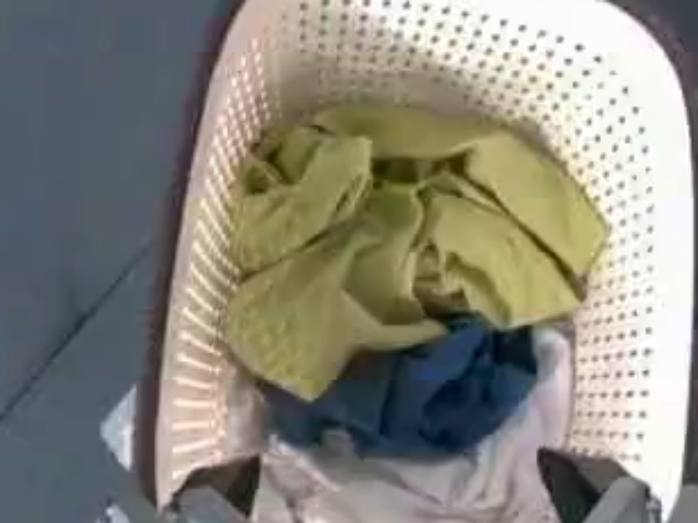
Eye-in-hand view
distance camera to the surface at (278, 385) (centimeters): 50.0
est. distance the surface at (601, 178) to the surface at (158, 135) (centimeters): 34.2
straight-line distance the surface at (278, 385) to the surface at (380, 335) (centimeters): 8.2
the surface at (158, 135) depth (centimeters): 61.0
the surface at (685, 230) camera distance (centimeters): 41.2
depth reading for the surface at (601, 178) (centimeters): 50.9
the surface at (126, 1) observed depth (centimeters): 63.2
